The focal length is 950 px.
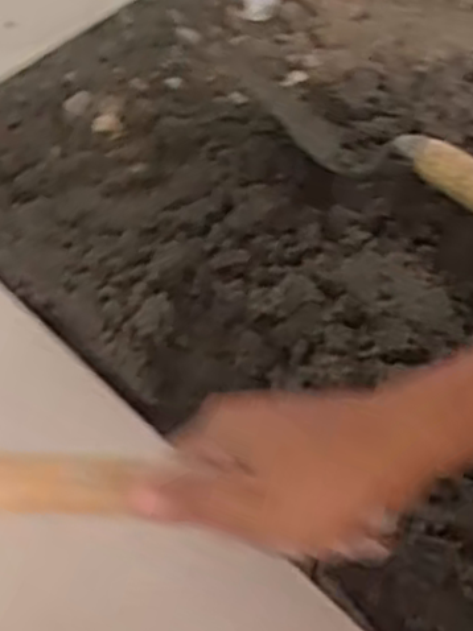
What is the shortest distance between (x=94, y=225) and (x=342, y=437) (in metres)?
0.35

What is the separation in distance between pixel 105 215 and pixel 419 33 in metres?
0.34

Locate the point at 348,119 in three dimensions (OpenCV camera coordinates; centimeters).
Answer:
(8.8, -15.5, 74.5)

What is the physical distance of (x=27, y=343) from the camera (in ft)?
2.00

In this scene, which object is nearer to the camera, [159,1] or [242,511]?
[242,511]

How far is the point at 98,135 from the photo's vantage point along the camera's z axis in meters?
0.76

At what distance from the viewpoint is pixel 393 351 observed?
0.55 meters

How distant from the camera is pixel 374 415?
0.42 metres

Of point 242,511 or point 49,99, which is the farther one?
point 49,99

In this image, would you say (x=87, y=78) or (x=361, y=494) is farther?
(x=87, y=78)

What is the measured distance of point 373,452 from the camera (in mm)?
416

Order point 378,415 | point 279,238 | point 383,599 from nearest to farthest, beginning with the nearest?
point 378,415, point 383,599, point 279,238

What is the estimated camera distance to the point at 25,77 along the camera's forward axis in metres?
0.77

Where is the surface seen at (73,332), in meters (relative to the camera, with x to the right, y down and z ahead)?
(-0.105, 0.011, 0.612)

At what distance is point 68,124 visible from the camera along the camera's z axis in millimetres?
753

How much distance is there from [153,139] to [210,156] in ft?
0.16

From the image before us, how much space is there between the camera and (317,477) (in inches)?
16.50

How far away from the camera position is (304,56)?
0.82 metres

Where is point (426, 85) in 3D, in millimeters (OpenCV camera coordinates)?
(159, -193, 791)

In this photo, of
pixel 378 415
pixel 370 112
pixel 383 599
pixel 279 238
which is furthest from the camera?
pixel 370 112

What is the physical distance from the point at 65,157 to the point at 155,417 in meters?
0.27

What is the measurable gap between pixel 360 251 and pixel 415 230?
5.6cm

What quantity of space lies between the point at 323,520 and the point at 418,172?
0.29 m
